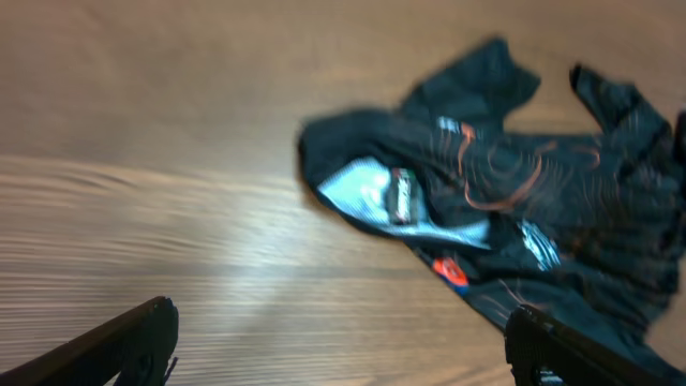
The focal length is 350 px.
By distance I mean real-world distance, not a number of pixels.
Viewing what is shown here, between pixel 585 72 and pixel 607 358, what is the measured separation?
52.9 cm

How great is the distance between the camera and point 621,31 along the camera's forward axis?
531 millimetres

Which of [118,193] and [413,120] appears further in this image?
[413,120]

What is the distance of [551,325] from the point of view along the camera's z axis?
77 millimetres

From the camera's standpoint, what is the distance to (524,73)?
16.77 inches

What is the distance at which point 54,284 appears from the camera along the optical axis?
0.752ft

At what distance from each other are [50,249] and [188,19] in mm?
208

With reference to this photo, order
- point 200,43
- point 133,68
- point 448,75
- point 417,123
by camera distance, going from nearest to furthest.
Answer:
point 133,68
point 200,43
point 417,123
point 448,75

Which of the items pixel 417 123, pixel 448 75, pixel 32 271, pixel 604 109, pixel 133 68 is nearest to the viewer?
pixel 32 271

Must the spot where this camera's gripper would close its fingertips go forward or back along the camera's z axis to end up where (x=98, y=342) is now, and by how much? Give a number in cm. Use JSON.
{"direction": "back", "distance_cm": 2.9}

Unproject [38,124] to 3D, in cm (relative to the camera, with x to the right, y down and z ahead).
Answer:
(-21.7, -4.9, 24.4)

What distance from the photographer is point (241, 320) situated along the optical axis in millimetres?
265

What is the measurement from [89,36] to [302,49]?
17.1cm

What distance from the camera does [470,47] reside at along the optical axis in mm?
410

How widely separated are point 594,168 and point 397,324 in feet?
1.009

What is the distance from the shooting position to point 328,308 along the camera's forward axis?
290 millimetres

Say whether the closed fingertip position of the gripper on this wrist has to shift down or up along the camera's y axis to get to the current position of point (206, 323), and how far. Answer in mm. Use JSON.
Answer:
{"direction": "down", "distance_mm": 62}

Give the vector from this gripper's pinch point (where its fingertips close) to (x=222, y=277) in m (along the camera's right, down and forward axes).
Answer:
(-0.093, 0.030, 0.171)

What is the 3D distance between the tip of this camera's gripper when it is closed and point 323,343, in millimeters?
208

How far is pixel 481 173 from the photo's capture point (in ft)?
1.136

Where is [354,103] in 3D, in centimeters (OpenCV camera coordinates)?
(1.0, -8.8, 33.8)

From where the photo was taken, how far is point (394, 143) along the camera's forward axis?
12.72 inches

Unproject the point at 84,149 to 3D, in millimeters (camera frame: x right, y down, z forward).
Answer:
(-189, -32, 251)

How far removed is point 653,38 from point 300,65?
60.3cm

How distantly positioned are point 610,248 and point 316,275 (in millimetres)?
360

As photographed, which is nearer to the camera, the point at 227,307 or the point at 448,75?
the point at 227,307

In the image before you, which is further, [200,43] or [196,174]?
[200,43]
